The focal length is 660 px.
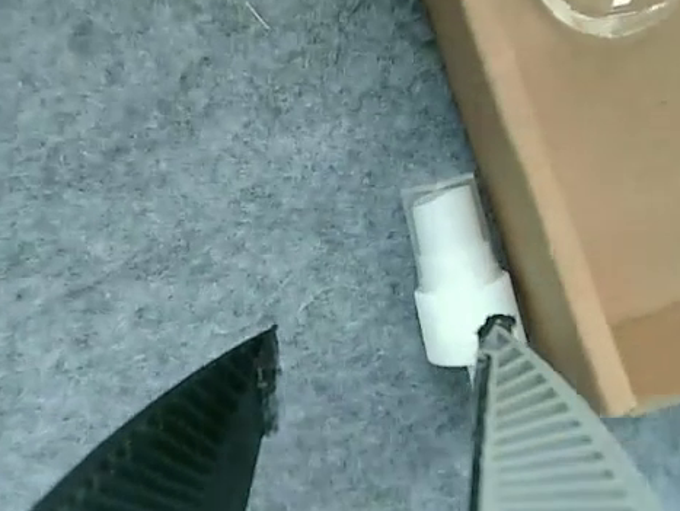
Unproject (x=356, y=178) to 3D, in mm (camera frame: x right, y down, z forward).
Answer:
(4, -19, 161)

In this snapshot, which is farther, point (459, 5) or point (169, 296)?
point (169, 296)

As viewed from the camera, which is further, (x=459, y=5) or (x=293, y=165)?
(x=293, y=165)

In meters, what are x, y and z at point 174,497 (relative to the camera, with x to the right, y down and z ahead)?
(-0.023, 0.034, 0.091)

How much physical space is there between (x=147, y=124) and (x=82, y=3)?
0.104 ft

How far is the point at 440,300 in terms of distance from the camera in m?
0.15

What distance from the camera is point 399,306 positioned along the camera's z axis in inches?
6.53

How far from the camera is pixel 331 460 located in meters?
0.17

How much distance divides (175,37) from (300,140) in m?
0.04

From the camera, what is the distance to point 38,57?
15.5 cm

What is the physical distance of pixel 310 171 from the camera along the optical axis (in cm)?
16.0

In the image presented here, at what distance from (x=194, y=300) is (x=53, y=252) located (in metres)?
0.04

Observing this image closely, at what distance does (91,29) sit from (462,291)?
10.7cm

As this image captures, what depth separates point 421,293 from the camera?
0.15 m

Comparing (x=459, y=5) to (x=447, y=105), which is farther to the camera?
(x=447, y=105)

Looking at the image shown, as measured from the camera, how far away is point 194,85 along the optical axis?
15.7 cm

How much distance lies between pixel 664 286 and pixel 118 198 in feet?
0.44

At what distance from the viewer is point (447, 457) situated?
17.3cm

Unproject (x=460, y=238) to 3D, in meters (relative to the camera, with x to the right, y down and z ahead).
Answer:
(0.027, -0.004, 0.148)

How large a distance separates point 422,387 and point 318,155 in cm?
6.5

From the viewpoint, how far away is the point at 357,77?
0.515 feet
